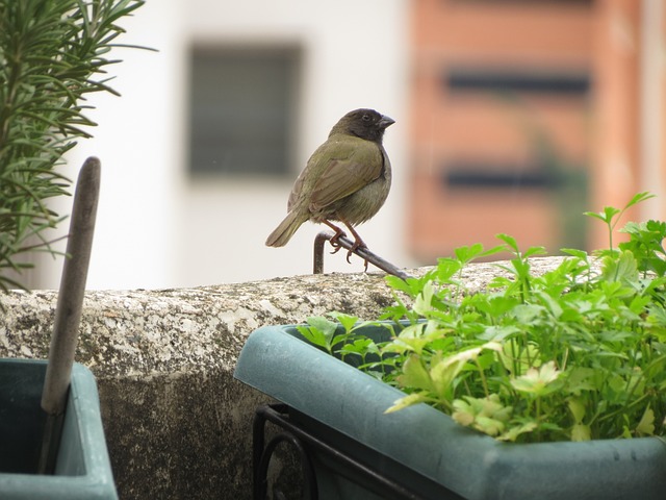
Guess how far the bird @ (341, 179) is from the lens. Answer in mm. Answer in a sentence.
The estimated depth of the bird @ (341, 179) from the camera is 1027 millimetres.
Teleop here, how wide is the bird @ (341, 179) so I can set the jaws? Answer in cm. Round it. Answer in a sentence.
The estimated width of the bird @ (341, 179) is 5 centimetres.
